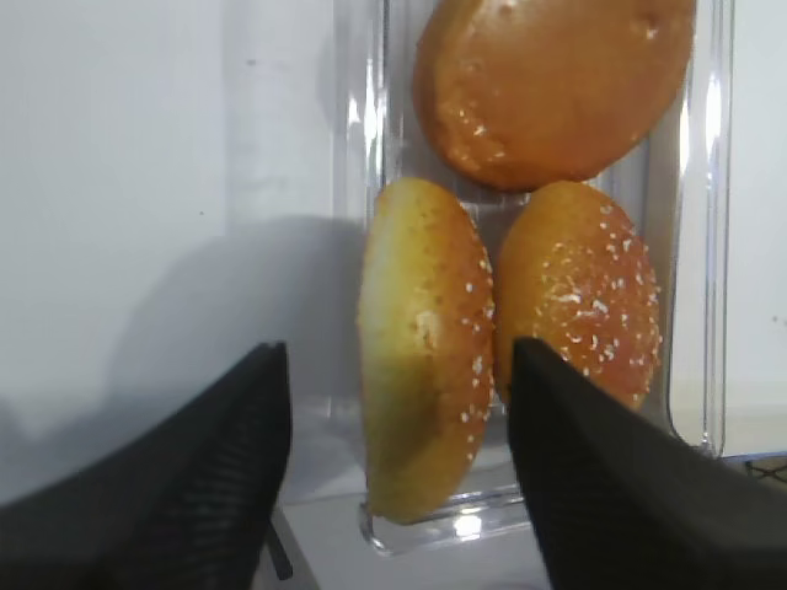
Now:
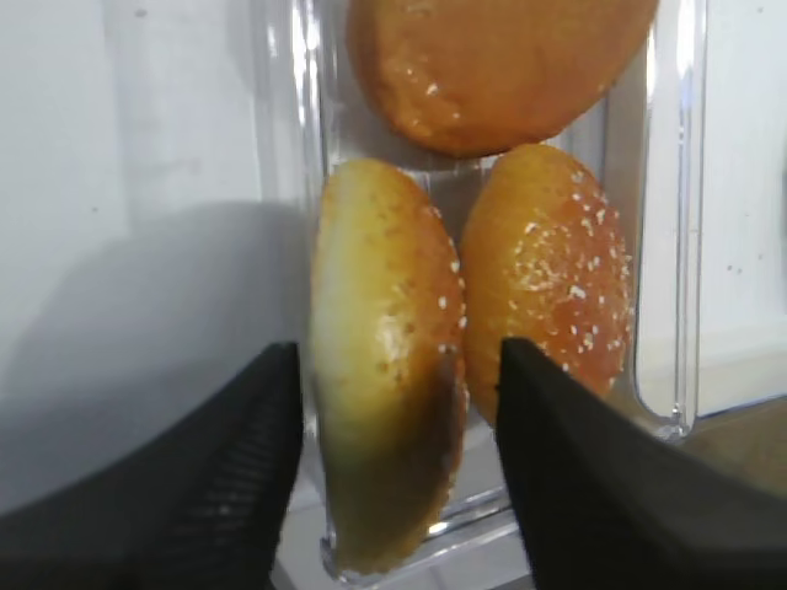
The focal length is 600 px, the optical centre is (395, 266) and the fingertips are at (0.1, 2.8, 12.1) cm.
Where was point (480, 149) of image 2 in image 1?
[522, 184]
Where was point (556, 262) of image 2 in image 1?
[581, 278]
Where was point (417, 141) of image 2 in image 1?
[466, 174]
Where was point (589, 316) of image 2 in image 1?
[611, 330]
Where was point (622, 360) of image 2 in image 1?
[649, 382]
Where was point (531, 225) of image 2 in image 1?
[559, 245]
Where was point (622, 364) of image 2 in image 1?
[649, 385]
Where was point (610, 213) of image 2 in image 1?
[638, 245]
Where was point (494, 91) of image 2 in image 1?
[535, 135]
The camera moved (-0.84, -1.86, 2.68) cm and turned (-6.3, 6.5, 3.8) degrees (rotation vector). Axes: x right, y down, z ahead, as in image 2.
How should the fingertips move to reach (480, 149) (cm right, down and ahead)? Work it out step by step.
In image 1: (522, 184)
Lens distortion: small
Without the rotation = (522, 184) rotated by (6.3, -6.5, -3.8) degrees = (446, 111)
Shift in y = 111 − 149 = -38 px
Pixels from centre = 111 − 266 = -155 px
Depth = (focal length × move down − pixels from centre × move ahead) ÷ shift = (600 × (-1.86) − (-155) × 2.68) ÷ (-38) = (-1116 − (-415.4)) ÷ (-38) = -700.6 ÷ (-38) = 18.4 cm
Right of the camera = (x − centre x) × depth ÷ focal length = (480 − 395) × 18.4 ÷ 600 = 2.6 cm
Down from the camera = (y − centre y) × depth ÷ focal length = (149 − 266) × 18.4 ÷ 600 = -3.6 cm
From the fingertips = (right, down, depth) − fingertips = (2.6, -3.6, 18.4) − (0.1, 2.8, 12.1) = (2.5, -6.4, 6.3) cm
Is that point where the fingertips would close? no
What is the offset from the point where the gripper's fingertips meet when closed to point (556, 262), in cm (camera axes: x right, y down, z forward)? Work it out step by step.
In image 1: (581, 278)
Lens distortion: small
Without the rotation = (581, 278) rotated by (6.3, -6.5, -3.8) degrees = (508, 203)
Shift in y = 203 − 262 = -59 px
Pixels from centre = 203 − 266 = -63 px
Depth = (focal length × move down − pixels from centre × move ahead) ÷ shift = (600 × (-1.86) − (-63) × 2.68) ÷ (-59) = (-1116 − (-168.84)) ÷ (-59) = -947.16 ÷ (-59) = 16.1 cm
Right of the camera = (x − centre x) × depth ÷ focal length = (556 − 395) × 16.1 ÷ 600 = 4.3 cm
Down from the camera = (y − centre y) × depth ÷ focal length = (262 − 266) × 16.1 ÷ 600 = -0.1 cm
From the fingertips = (right, down, depth) − fingertips = (4.3, -0.1, 16.1) − (0.1, 2.8, 12.1) = (4.2, -2.9, 4.0) cm
Is that point where the fingertips would close? no
